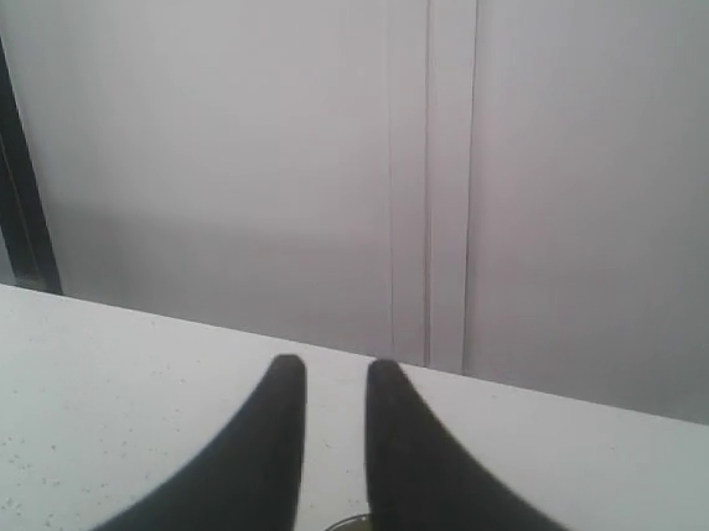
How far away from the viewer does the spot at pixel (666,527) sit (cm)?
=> Close to 36.8 cm.
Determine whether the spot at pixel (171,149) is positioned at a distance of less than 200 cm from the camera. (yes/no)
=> Yes
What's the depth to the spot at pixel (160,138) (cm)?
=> Somewhere near 106.0 cm.
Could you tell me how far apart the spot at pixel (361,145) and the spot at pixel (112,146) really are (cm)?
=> About 51.9 cm, straight-line.
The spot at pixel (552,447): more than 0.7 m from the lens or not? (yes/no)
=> No
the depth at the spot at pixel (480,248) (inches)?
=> Depth: 34.9 in.
